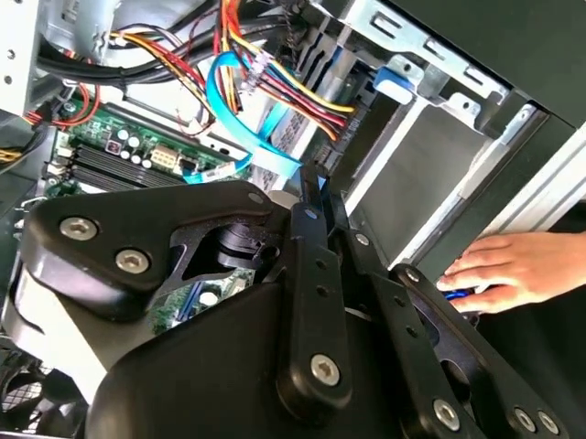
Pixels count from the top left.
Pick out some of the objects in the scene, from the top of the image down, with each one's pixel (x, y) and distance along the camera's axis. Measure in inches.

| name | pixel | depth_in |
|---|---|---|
| black cable | [287, 55] | 10.4 |
| black cable | [49, 59] | 7.7 |
| multicolored wire bundle | [189, 77] | 8.7 |
| multicolored wire bundle | [274, 80] | 6.0 |
| black cooling fan | [39, 401] | 12.2 |

